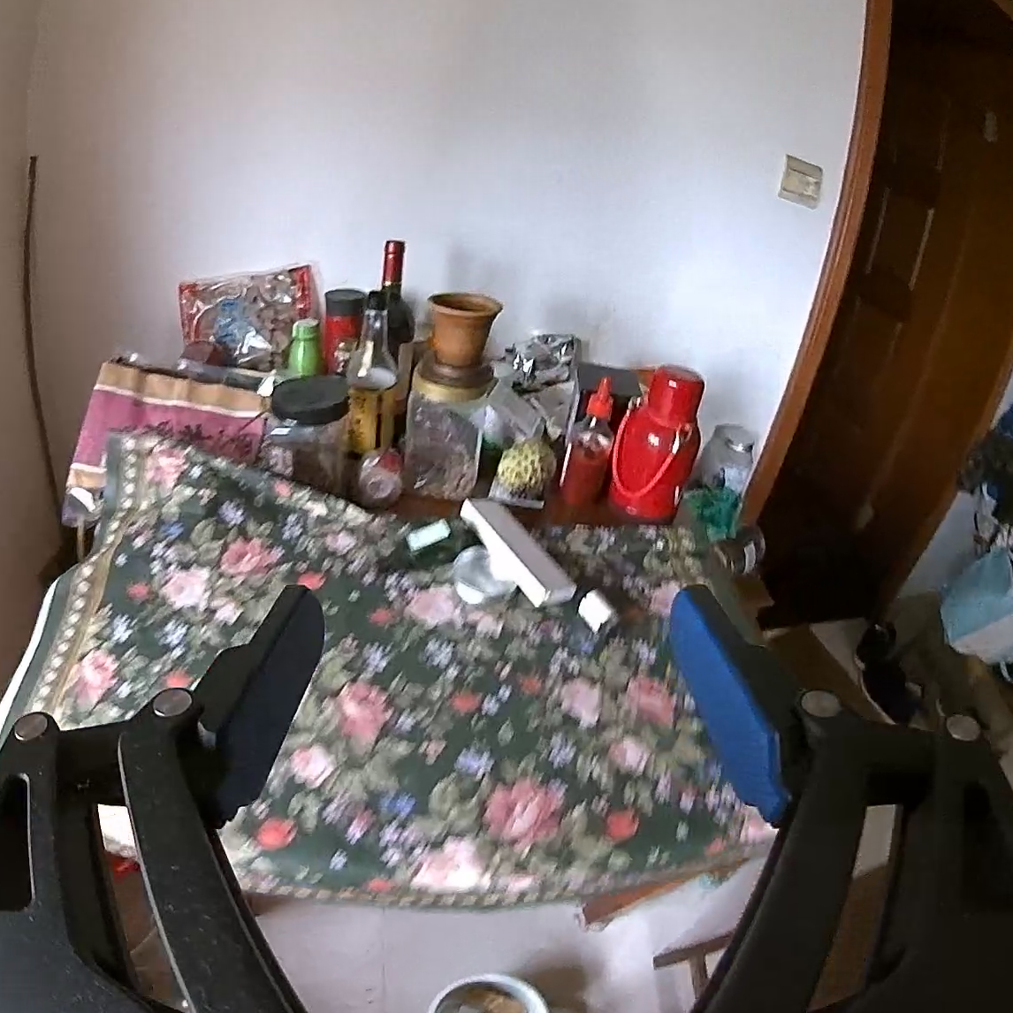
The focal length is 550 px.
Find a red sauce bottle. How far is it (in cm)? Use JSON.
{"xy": [591, 437], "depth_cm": 67.3}
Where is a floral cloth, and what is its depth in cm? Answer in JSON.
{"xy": [468, 757], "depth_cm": 38.2}
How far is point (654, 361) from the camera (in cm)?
95.3
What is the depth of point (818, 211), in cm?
80.4
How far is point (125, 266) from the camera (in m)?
0.739
